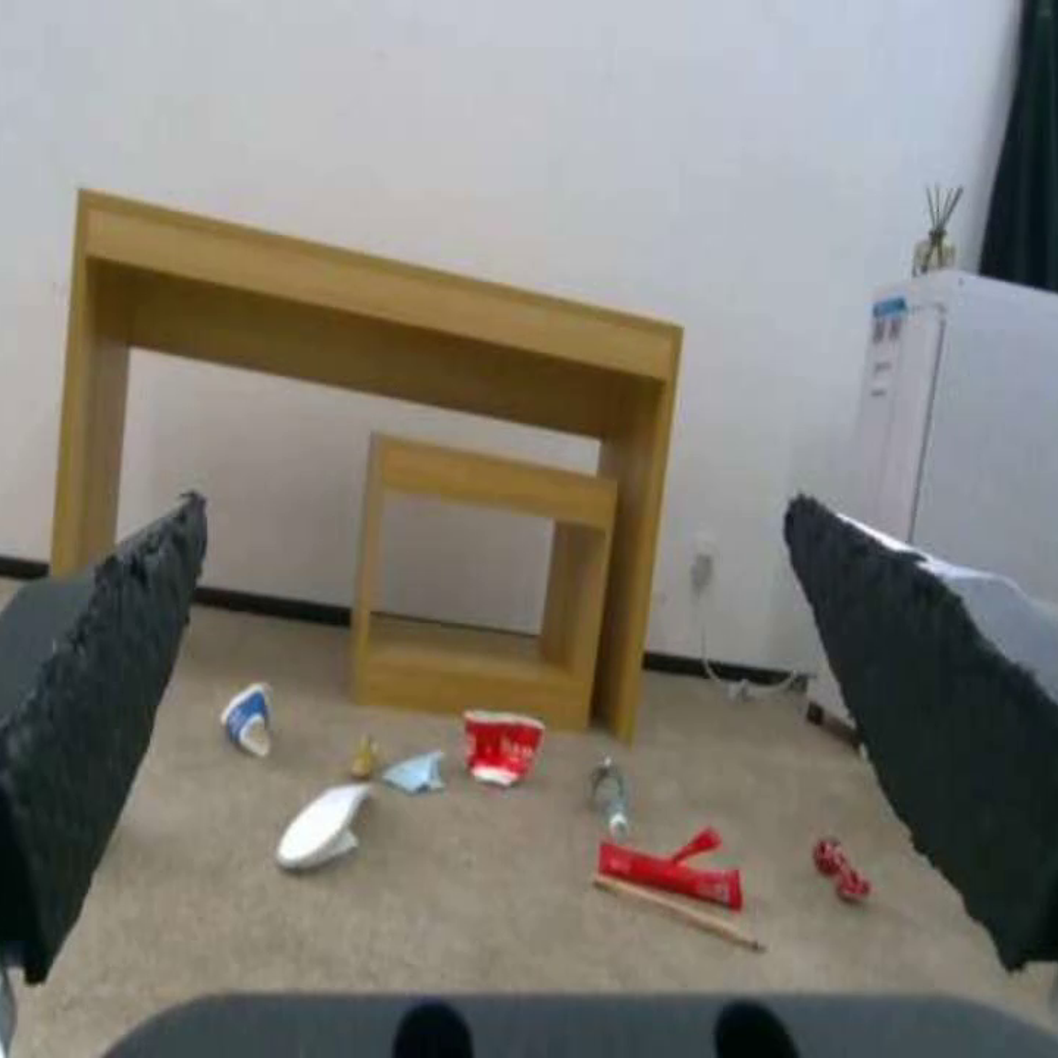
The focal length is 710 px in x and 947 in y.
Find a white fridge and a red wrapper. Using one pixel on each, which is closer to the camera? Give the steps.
White fridge: pixel (982, 369), depth: about 179.8 cm
Red wrapper: pixel (717, 886), depth: about 110.0 cm
Compare the depths: 110.0 < 179.8
Closer: red wrapper
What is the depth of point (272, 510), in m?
2.141
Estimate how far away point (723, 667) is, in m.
2.381
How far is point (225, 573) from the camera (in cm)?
212.9
